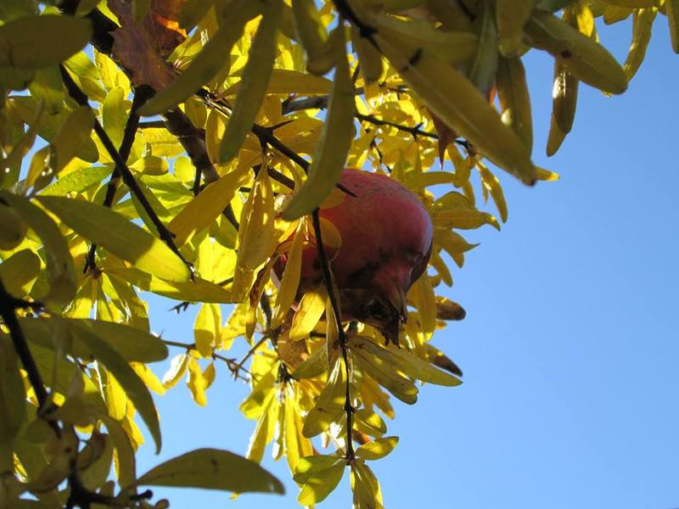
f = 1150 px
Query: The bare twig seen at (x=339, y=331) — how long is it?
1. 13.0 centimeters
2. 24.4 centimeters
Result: 1
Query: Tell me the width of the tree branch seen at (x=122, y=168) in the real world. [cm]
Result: 0.4 centimeters
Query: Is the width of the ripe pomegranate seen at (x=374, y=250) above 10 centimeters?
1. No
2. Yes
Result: 1
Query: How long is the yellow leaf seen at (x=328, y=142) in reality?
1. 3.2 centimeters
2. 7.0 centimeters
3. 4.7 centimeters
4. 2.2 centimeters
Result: 2
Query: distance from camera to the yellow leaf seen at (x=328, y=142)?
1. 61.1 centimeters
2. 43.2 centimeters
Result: 2
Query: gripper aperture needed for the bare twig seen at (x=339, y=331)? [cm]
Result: 0.3 centimeters
